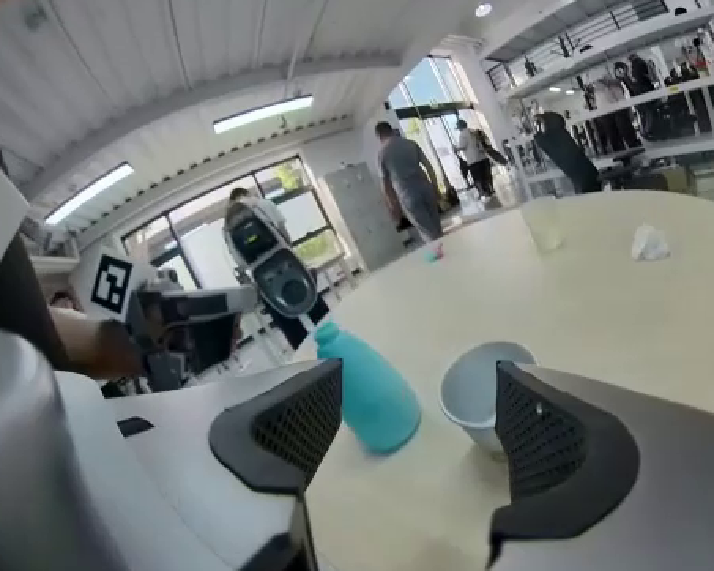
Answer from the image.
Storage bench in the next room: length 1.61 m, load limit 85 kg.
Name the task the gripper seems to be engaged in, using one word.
Grasping
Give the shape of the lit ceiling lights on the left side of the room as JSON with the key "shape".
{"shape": "long rectangle"}
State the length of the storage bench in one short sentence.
The storage bench is 1.61 m long.
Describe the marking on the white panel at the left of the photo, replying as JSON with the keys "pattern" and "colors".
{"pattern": "square fiducial marker", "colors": ["black", "white"]}
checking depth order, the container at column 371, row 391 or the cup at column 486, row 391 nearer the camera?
the cup
